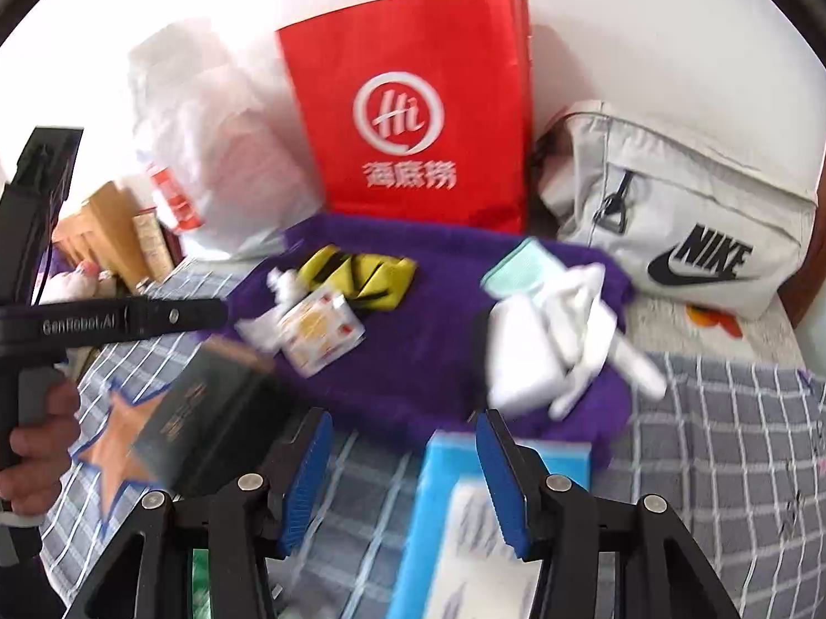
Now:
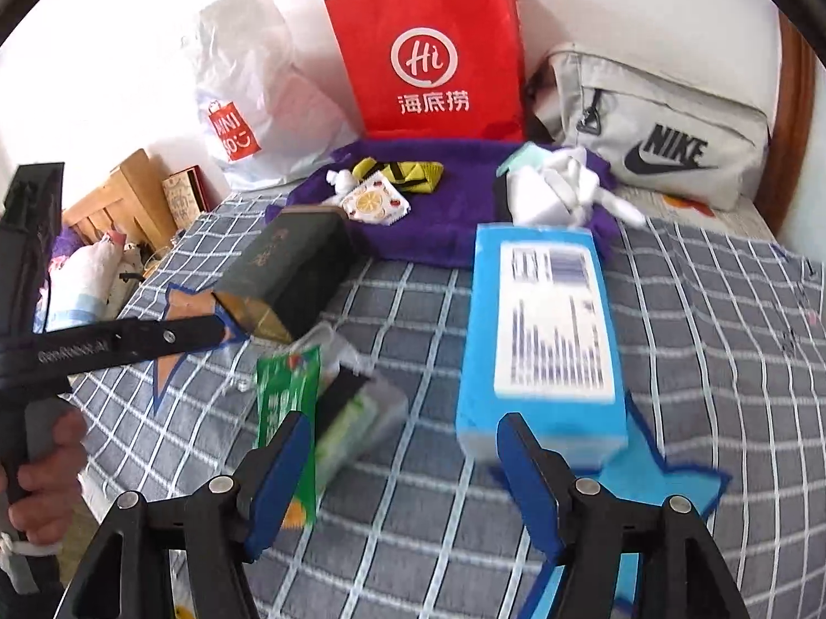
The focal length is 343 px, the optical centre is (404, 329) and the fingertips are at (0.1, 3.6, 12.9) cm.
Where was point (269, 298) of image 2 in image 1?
[177, 487]
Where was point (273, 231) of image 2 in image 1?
[190, 382]
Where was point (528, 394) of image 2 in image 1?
out of view
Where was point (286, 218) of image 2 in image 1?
[205, 362]
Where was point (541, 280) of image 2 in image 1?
[495, 553]
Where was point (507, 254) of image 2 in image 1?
[459, 508]
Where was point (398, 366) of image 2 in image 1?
[327, 576]
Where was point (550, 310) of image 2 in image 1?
[497, 598]
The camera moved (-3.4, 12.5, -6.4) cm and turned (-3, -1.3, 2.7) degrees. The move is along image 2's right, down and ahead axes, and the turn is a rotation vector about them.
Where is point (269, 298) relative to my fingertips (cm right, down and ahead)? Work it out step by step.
Match in image 1: (177, 487)
Lens distortion: too large to triangulate
Depth by eye ~ 23.7 cm
Right of the camera ~ -9.9 cm
Down from the camera ~ -2.3 cm
Offset = (right, down, depth) - fingertips = (-9.9, -2.3, 23.7) - (0.1, 3.6, 12.9) = (-10.0, -5.9, 10.8) cm
Is that point where the fingertips would close? no
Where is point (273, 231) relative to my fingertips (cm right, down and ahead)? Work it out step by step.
Match in image 1: (190, 382)
Lens distortion: too large to triangulate
Depth by eye ~ 28.9 cm
Right of the camera ~ -12.0 cm
Down from the camera ~ -9.0 cm
Offset = (right, down, depth) - fingertips = (-12.0, -9.0, 28.9) - (0.1, 3.6, 12.9) = (-12.1, -12.6, 16.0) cm
Is that point where the fingertips would close? no
